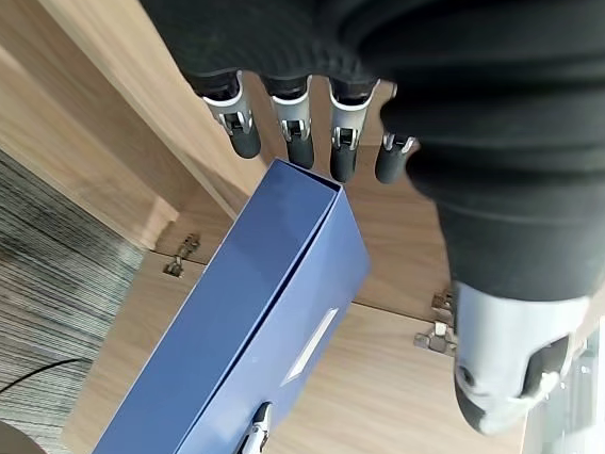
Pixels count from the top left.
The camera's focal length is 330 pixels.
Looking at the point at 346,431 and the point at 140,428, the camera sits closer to the point at 140,428.
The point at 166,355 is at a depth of 16.7 cm.
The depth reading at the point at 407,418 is 37.7 cm.
